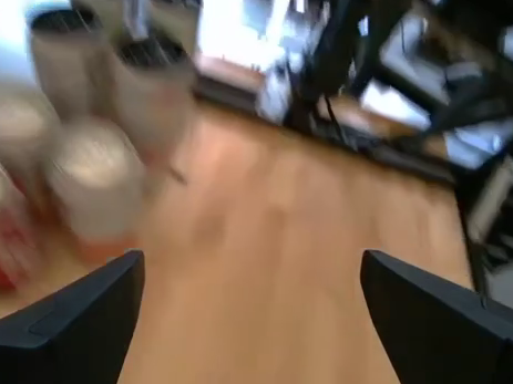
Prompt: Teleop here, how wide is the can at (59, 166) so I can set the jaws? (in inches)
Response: 2.5 inches

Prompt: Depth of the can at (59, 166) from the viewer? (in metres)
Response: 0.244 metres

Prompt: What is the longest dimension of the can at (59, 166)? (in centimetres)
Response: 10.0 centimetres

